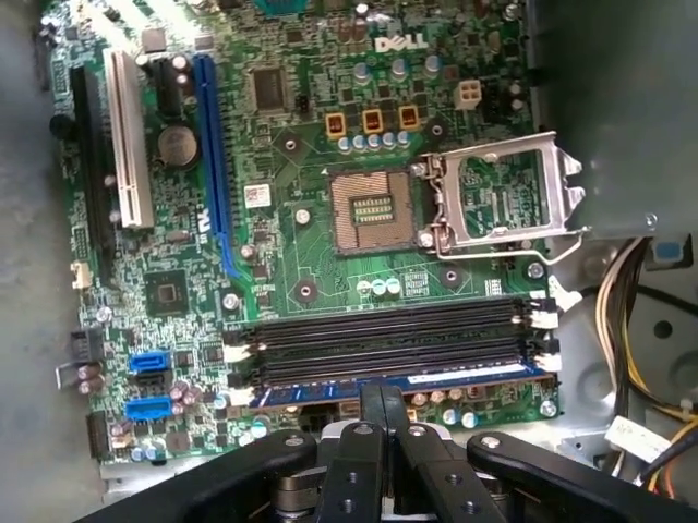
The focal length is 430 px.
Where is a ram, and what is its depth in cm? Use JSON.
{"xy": [469, 377], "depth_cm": 19.4}
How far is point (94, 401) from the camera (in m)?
0.224
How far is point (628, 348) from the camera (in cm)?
22.3
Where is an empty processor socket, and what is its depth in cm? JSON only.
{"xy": [371, 210], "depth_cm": 22.0}
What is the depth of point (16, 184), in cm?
19.6
